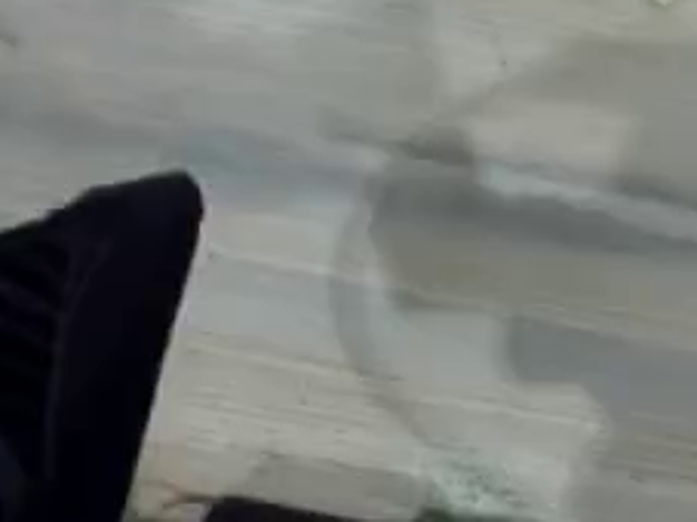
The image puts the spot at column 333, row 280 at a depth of 47 cm.
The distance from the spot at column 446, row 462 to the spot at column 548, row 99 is 16 cm.
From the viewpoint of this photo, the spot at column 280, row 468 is 48 cm away.
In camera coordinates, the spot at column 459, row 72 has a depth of 45 cm.
